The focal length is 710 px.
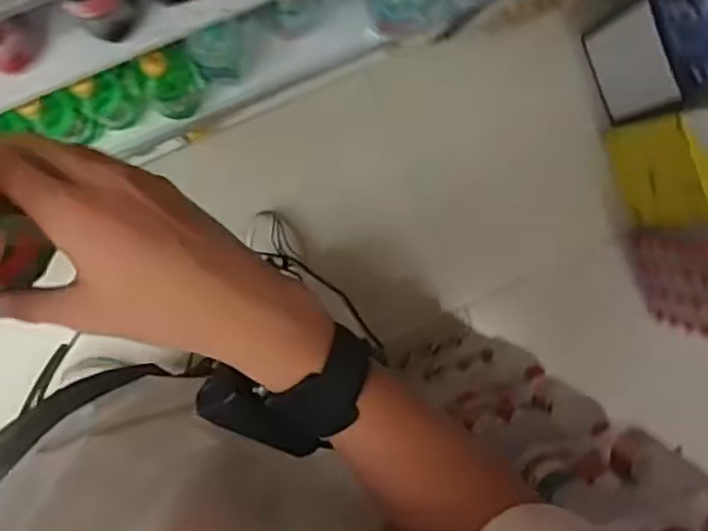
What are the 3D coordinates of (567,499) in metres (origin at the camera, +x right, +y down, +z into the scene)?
(0.241, 0.264, 0.808)

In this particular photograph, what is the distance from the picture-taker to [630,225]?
1.557 m

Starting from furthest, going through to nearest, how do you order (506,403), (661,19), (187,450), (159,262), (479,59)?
(479,59) → (661,19) → (506,403) → (187,450) → (159,262)

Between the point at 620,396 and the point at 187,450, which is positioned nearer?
the point at 187,450

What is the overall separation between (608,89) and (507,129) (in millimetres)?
227

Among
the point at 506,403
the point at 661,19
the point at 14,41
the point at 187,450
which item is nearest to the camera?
the point at 187,450

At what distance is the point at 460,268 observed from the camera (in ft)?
5.663

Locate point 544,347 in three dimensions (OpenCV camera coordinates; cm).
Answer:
(45.6, 19.6, 170.0)

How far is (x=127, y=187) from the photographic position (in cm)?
33.8

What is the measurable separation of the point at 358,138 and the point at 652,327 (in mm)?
815

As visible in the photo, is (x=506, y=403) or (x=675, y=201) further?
(x=675, y=201)

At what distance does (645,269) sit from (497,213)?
0.347m

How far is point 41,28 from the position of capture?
72.4cm

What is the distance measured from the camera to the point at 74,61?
75.4cm

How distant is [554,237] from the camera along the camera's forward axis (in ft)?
5.266

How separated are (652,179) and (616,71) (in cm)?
24.0

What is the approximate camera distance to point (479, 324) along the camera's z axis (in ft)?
5.743

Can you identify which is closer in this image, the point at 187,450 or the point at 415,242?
the point at 187,450

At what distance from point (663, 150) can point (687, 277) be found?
0.864ft

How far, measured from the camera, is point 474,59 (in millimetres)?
1512

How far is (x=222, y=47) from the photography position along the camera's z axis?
0.906m

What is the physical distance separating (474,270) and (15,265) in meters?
1.447

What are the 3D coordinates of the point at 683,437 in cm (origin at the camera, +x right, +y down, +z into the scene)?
(79.5, 41.4, 171.7)
